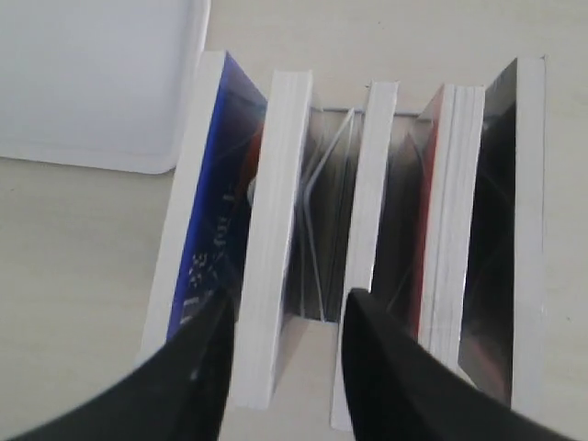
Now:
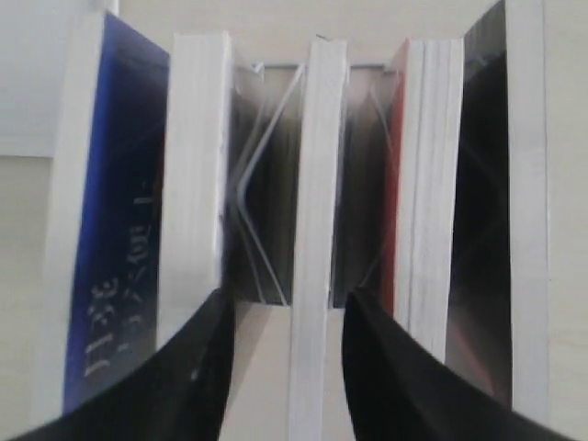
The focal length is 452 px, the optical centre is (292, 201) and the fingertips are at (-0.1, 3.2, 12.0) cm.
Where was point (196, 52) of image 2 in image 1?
[287, 86]
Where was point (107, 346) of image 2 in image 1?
[194, 306]
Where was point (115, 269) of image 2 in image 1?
[206, 246]
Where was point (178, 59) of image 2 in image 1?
[275, 89]
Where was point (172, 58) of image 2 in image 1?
[271, 88]
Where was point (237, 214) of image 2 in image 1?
[302, 216]
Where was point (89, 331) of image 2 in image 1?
[187, 288]
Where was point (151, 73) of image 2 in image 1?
[244, 103]
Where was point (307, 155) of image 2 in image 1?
[361, 175]
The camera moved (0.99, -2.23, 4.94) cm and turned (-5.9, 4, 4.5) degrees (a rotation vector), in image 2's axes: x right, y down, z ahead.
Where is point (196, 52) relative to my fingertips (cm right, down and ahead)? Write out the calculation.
Match in image 1: (287, 86)
Lens distortion: small
With the camera's turn undone = (287, 86) rotated by (5.9, -4, -4.5) degrees = (243, 36)
Parallax in x = 243 - 196 = 47 px
Pixels from centre = 243 - 292 = -49 px
Depth = (focal length * move right - pixels from centre * move ahead) / parallax = (452 * 0.99 - (-49) * 4.94) / 47 = (447.48 - (-242.06)) / 47 = 689.54 / 47 = 14.7 cm
Right of the camera = (x - centre x) * depth / focal length = (196 - 292) * 14.7 / 452 = -3.1 cm
Down from the camera = (y - centre y) * depth / focal length = (52 - 201) * 14.7 / 452 = -4.8 cm
Offset = (right, down, depth) - fingertips = (-3.1, -4.8, 14.7) - (-0.1, 3.2, 12.0) = (-3.0, -8.0, 2.7) cm
Would the fingertips close on that exact spot? no
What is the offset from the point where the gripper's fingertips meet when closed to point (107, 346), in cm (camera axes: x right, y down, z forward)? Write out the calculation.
Match in image 1: (194, 306)
Lens distortion: small
With the camera's turn undone = (194, 306) rotated by (5.9, -4, -4.5) degrees = (169, 268)
Parallax in y = 268 - 346 = -78 px
Pixels from centre = 268 - 201 = 67 px
Depth = (focal length * move down - pixels from centre * move ahead) / parallax = (452 * (-2.23) - 67 * 4.94) / (-78) = (-1007.96 - 330.98) / (-78) = -1338.94 / (-78) = 17.2 cm
Right of the camera = (x - centre x) * depth / focal length = (107 - 292) * 17.2 / 452 = -7.0 cm
Down from the camera = (y - centre y) * depth / focal length = (346 - 201) * 17.2 / 452 = 5.5 cm
Offset = (right, down, depth) - fingertips = (-7.0, 5.5, 17.2) - (-0.1, 3.2, 12.0) = (-6.9, 2.3, 5.2) cm
Would the fingertips close on that exact spot? no
